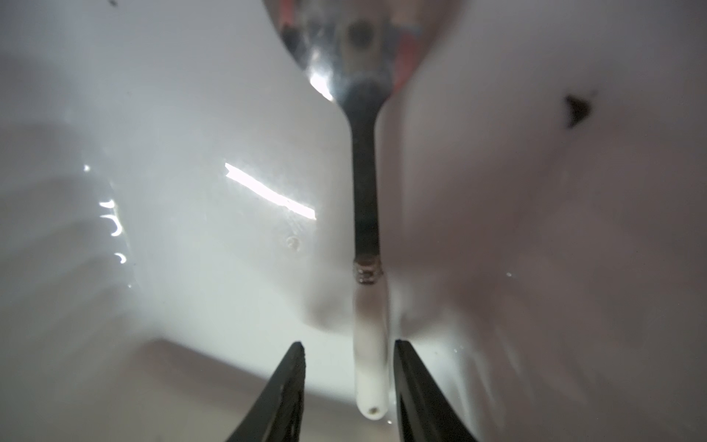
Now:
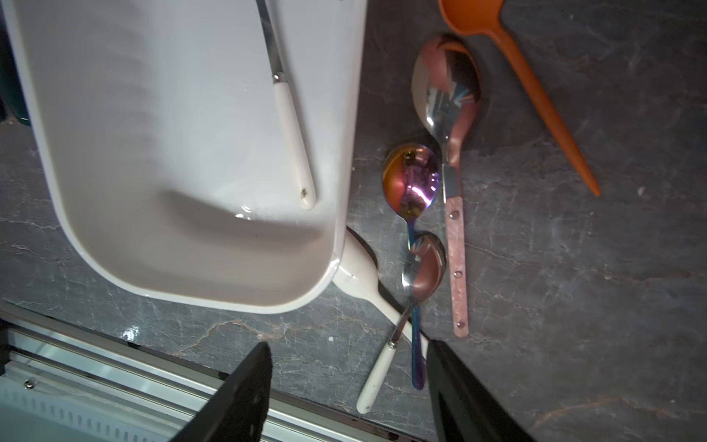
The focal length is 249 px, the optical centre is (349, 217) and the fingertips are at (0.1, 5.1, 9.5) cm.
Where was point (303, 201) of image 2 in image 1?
[372, 416]
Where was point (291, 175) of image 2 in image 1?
[357, 384]
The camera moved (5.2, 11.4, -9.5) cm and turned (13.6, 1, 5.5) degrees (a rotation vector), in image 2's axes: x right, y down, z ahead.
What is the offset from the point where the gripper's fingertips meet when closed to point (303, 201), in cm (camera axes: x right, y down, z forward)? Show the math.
Same point in image 1: (372, 416)
Lens distortion: small
Without the rotation = (372, 416) rotated by (-13.6, -1, -5.5) degrees = (401, 533)
Disparity in y = 533 - 201 = 332 px
Pixels from centre = 533 - 217 = 316 px
Depth = (focal length * move down - pixels from centre * move ahead) / disparity = (249 * 11.4 - 316 * (-9.5)) / 332 = (2838.6 - (-3002)) / 332 = 5840.6 / 332 = 17.6 cm
Right of the camera = (x - centre x) * depth / focal length = (303 - 349) * 17.6 / 249 = -3.3 cm
Down from the camera = (y - centre y) * depth / focal length = (201 - 217) * 17.6 / 249 = -1.1 cm
From the fingertips = (right, down, depth) - fingertips = (-3.3, -1.1, 17.6) - (0.1, 5.1, 9.5) = (-3.4, -6.2, 8.1) cm
Between the fingers? no
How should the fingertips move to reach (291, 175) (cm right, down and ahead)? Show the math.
Same point in image 1: (357, 384)
Lens distortion: small
Without the rotation = (357, 384) rotated by (-13.6, -1, -5.5) degrees = (377, 486)
Disparity in y = 486 - 175 = 311 px
Pixels from centre = 486 - 217 = 269 px
Depth = (focal length * move down - pixels from centre * move ahead) / disparity = (249 * 11.4 - 269 * (-9.5)) / 311 = (2838.6 - (-2555.5)) / 311 = 5394.1 / 311 = 17.3 cm
Right of the camera: about -4.0 cm
Down from the camera: about -2.7 cm
From the fingertips = (right, down, depth) - fingertips = (-4.0, -2.7, 17.3) - (0.1, 5.1, 9.5) = (-4.1, -7.8, 7.8) cm
Between the fingers? no
